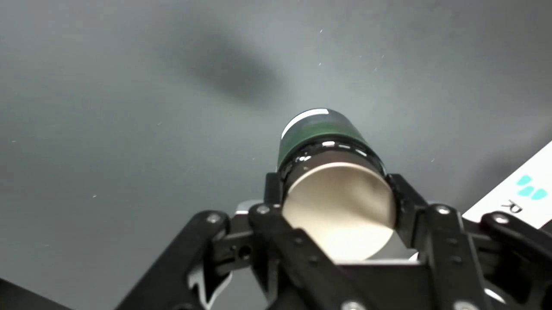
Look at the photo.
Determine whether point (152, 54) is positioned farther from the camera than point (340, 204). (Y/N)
Y.

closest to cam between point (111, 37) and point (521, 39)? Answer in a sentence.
Comparing how far point (111, 37) and point (521, 39) are from the camera, the nearer is point (111, 37).

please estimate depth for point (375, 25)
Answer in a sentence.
From the lens, point (375, 25) is about 39.9 centimeters away.

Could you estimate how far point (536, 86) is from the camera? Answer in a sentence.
Point (536, 86) is at a depth of 46.4 centimeters.

